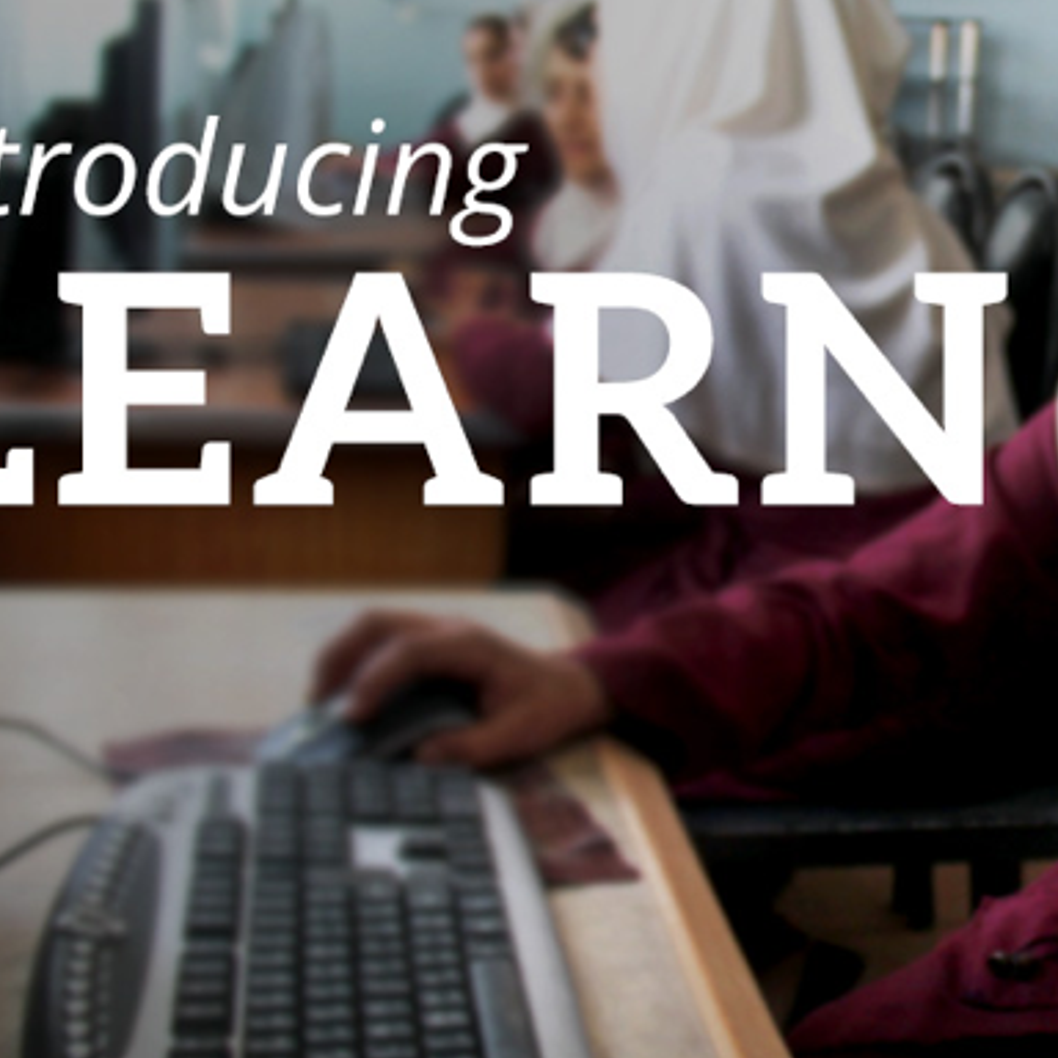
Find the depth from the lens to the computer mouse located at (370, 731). 1.084 meters
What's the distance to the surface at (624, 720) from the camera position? 1.100 meters
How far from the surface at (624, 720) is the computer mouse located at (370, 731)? 0.111 meters
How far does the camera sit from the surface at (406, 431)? 1.180 meters
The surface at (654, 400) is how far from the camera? 1.094 meters
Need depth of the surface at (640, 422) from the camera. 1.099 meters
